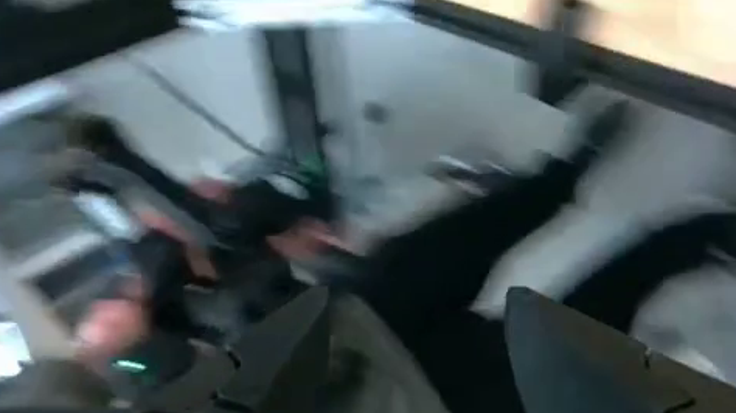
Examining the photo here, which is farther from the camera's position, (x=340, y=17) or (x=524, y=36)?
(x=340, y=17)

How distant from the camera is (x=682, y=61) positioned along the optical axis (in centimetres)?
23.7

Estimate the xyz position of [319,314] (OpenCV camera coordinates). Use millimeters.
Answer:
(-9, 19, 88)

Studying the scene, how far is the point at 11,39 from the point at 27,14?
18 mm

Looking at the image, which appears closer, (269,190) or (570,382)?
(570,382)

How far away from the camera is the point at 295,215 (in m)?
0.557

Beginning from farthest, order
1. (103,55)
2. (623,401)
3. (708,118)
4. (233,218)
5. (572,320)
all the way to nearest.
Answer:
(233,218) → (103,55) → (708,118) → (572,320) → (623,401)

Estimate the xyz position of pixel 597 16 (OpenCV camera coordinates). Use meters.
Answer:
(0.117, -0.097, 0.257)

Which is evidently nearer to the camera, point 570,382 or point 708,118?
point 570,382

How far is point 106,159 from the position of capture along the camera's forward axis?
57.1cm

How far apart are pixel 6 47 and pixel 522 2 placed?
31.0 centimetres

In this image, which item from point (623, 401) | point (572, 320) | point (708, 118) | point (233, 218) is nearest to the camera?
point (623, 401)

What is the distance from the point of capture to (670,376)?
0.064 metres

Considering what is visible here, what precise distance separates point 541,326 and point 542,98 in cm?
24.0

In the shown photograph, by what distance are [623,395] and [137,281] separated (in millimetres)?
466

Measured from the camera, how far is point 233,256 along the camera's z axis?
1.614 ft

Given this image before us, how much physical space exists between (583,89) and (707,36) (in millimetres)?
68

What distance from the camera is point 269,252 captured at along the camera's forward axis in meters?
0.531

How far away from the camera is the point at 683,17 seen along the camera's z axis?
0.748 ft

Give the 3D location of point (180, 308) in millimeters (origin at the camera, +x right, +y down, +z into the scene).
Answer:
(-169, 92, 450)

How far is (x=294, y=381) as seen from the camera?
7.3cm

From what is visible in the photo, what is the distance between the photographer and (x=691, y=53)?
23.3 centimetres

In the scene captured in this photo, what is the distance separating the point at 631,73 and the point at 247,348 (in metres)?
0.256
